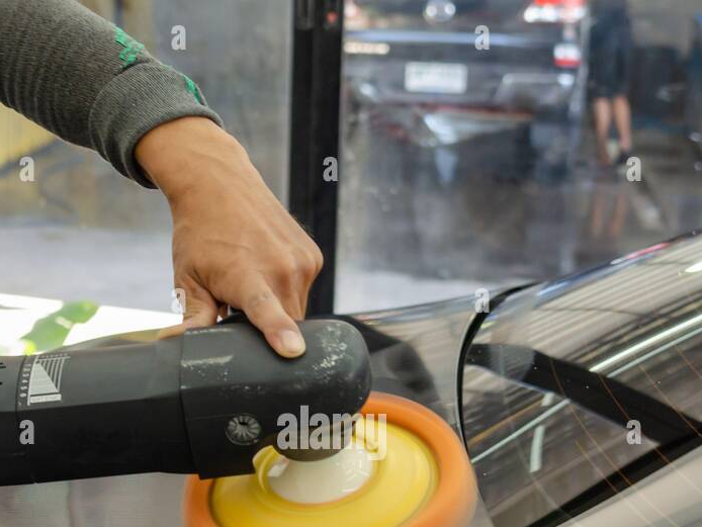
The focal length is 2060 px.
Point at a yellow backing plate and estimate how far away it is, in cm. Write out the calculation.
Pixel: (333, 518)
Opposite edges: (221, 526), (436, 475)
Size in the image = √((436 - 221)² + (526 - 475)²) = 221 px
Actual size ≈ 14.8 cm
Distance from the camera = focal length × actual size / size in the image = 2060 × 14.8 / 221 = 138.0 cm
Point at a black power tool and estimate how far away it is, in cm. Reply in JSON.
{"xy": [115, 405], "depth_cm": 130.5}
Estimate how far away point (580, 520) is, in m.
1.37
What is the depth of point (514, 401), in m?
1.50
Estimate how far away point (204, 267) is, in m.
1.43
